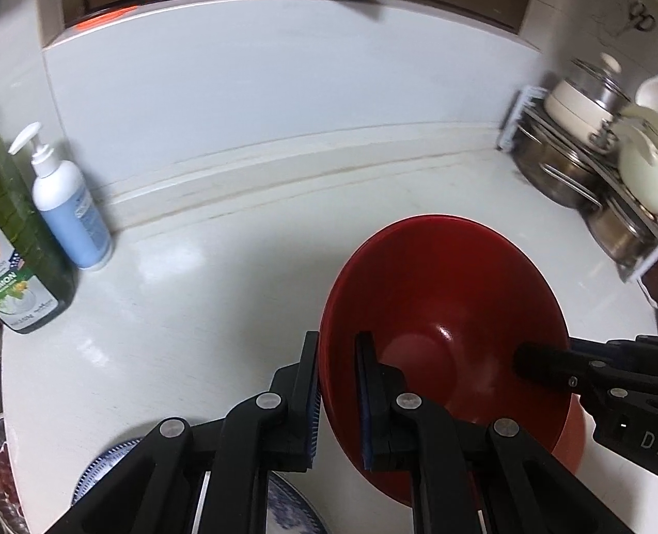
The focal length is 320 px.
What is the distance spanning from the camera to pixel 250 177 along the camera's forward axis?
0.385 metres

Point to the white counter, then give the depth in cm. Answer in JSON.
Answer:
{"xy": [240, 296], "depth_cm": 31.0}

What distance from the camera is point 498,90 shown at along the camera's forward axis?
0.456 meters

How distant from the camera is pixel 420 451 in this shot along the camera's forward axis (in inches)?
2.37

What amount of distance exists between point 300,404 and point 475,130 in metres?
0.593

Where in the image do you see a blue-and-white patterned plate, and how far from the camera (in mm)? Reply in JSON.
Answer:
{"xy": [292, 522], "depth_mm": 172}

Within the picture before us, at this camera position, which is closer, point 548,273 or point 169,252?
point 169,252

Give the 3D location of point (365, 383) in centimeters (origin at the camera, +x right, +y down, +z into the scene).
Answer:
(1.1, 3.5, 8.9)

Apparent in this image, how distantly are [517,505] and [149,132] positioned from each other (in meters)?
0.392

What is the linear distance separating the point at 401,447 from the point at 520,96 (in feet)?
2.085

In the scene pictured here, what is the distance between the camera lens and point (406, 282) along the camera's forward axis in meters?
0.147

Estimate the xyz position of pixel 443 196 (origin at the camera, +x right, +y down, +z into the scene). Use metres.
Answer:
(0.170, -0.105, 0.444)

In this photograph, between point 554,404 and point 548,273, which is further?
point 548,273

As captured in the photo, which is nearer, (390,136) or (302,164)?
(302,164)

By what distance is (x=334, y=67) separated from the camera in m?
0.326

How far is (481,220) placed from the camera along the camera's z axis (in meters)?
0.422

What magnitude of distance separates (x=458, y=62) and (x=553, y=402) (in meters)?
0.471

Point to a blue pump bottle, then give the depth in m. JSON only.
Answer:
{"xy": [70, 213], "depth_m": 0.235}

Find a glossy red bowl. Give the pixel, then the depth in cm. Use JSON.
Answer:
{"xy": [447, 322], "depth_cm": 16.0}

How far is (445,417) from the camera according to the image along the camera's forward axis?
0.069 m

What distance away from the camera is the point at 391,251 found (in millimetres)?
132
